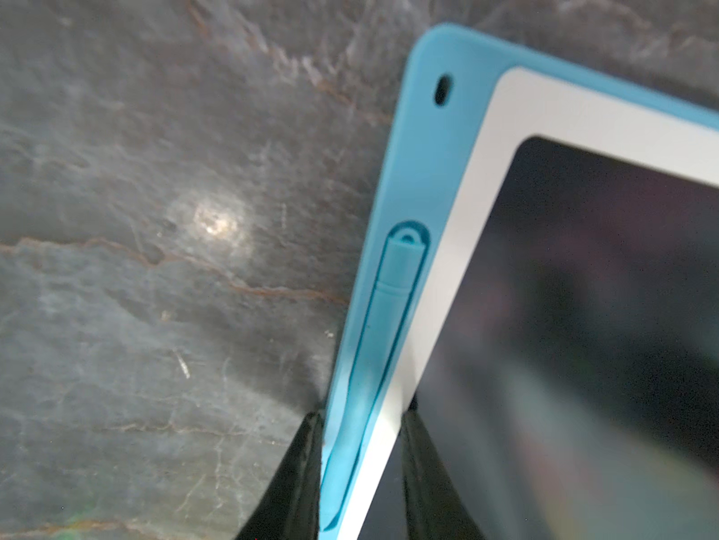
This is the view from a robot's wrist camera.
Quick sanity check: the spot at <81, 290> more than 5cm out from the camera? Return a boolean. true
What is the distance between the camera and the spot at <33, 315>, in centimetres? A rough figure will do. 7cm
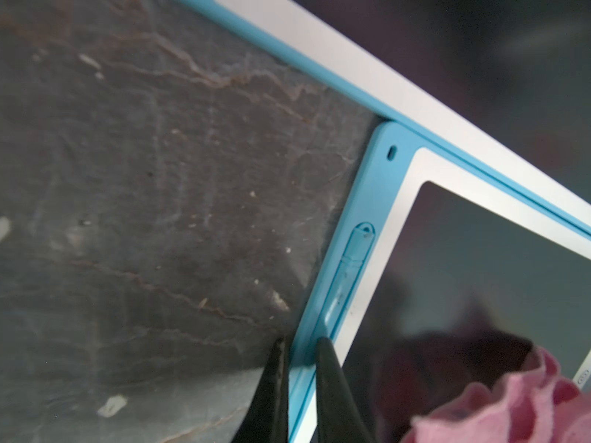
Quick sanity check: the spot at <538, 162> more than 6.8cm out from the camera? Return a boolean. true
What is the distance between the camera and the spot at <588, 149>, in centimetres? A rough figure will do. 10cm
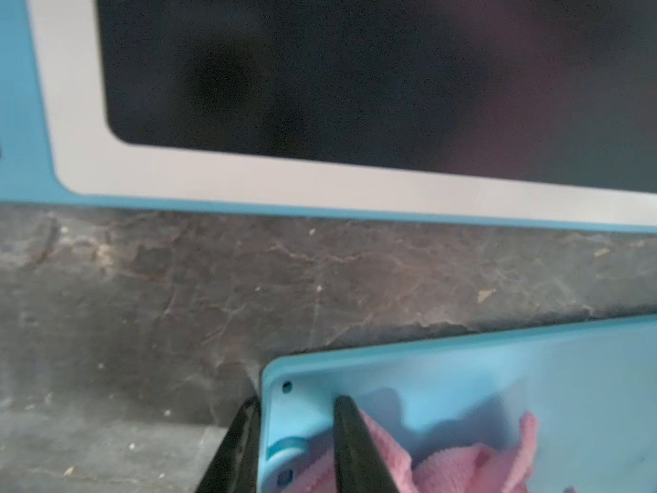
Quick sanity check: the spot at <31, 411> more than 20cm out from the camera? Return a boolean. false
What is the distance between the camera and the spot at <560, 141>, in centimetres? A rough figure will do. 8cm
